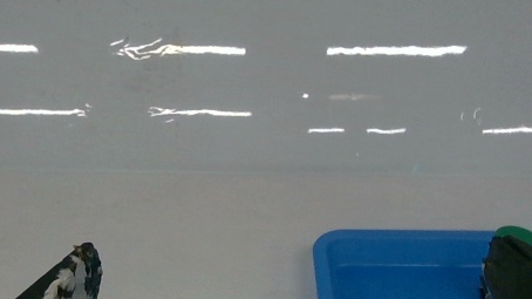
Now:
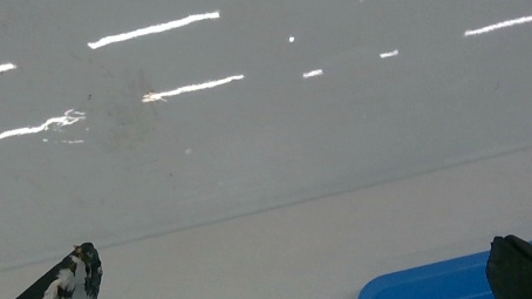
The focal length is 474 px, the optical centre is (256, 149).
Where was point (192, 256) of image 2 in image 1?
[178, 195]
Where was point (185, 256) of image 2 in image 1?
[172, 194]
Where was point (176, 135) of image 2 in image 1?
[191, 91]
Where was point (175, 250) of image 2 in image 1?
[163, 188]
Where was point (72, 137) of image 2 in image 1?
[101, 69]
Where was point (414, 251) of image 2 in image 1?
[371, 229]
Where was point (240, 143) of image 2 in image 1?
[244, 112]
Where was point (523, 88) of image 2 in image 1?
[496, 127]
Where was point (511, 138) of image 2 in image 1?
[478, 168]
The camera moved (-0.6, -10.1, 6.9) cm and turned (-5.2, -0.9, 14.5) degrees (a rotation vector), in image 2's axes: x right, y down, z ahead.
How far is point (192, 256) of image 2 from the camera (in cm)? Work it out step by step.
In image 1: (178, 195)
Lens distortion: small
Corrected for the turn = (178, 195) rotated by (5.2, 0.9, -14.5) degrees = (195, 169)
Disparity in y = 169 − 256 = -87 px
Pixels from centre = 169 − 149 = 20 px
Depth = (focal length × move down − pixels from centre × move ahead) ÷ disparity = (474 × (-10.1) − 20 × 6.9) ÷ (-87) = (-4787.4 − 138) ÷ (-87) = -4925.4 ÷ (-87) = 56.6 cm
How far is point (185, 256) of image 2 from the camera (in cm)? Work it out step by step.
In image 1: (172, 194)
Lens distortion: small
Corrected for the turn = (172, 194) rotated by (5.2, 0.9, -14.5) degrees = (189, 170)
Disparity in y = 170 − 256 = -86 px
Pixels from centre = 170 − 149 = 21 px
Depth = (focal length × move down − pixels from centre × move ahead) ÷ disparity = (474 × (-10.1) − 21 × 6.9) ÷ (-86) = (-4787.4 − 144.9) ÷ (-86) = -4932.3 ÷ (-86) = 57.4 cm
